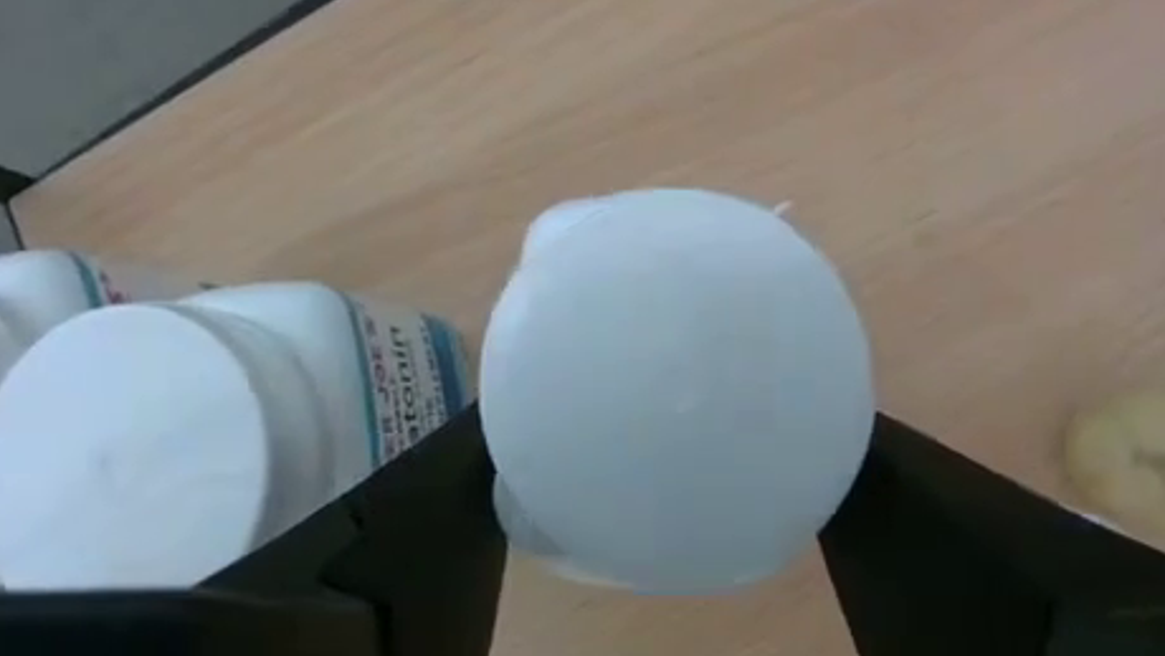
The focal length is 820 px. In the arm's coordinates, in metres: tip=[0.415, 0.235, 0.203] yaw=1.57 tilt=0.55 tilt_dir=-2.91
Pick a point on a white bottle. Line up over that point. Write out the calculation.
White bottle: at (674, 383)
Going straight down, the gripper lands at: (656, 433)
Offset right in the picture ≈ 0.004 m
Offset up in the picture ≈ 0.004 m
Picture right, in the arm's axes = (cos(yaw), sin(yaw)) = (cos(1.57), sin(1.57)) = (0.001, 1.000)
Picture up, in the arm's axes = (-sin(yaw), cos(yaw)) = (-1.000, 0.001)
Move = offset right · picture right + offset up · picture up = 0.004 · (0.001, 1.000) + 0.004 · (-1.000, 0.001) = (-0.004, 0.004) m
New position = tip + move = (0.415, 0.235) + (-0.004, 0.004) = (0.411, 0.239) m
Length of the move = √((-0.004)² + 0.004²) = 0.006 m
Already lined up (within 0.02 m)? 0.006 < 0.02, so yes
